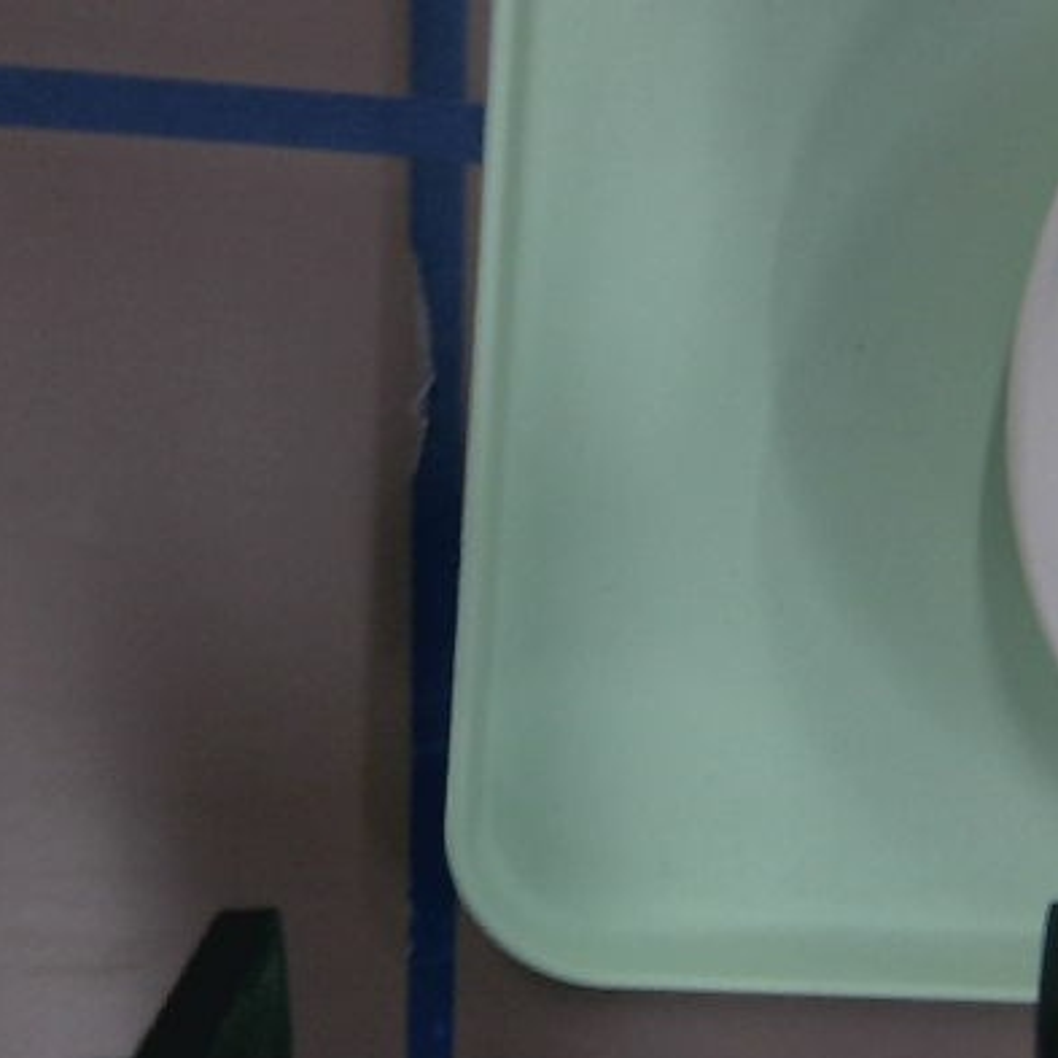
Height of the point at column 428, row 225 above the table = 0.000 m.
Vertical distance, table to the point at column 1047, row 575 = 0.022 m.
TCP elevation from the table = 0.093 m.
